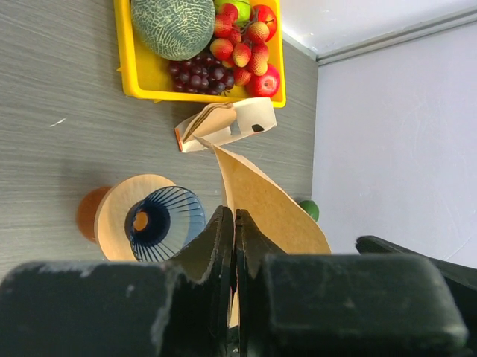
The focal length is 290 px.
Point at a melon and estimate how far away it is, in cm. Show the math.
Pixel: (174, 27)
Opposite edges: (136, 30), (212, 30)
Apparent span = 212 − 136 = 76 px
Physical span ≈ 10.8 cm
Distance = focal length × physical span ÷ apparent span = 290 × 10.8 ÷ 76 = 41.2 cm
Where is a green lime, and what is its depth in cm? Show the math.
Pixel: (308, 204)
Opposite edges: (304, 201), (318, 215)
Apparent span = √((318 − 304)² + (215 − 201)²) = 20 px
Physical span ≈ 5.3 cm
Distance = focal length × physical span ÷ apparent span = 290 × 5.3 ÷ 20 = 76.8 cm
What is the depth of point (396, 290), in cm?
3.3
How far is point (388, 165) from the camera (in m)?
0.769
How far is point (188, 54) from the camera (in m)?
0.437
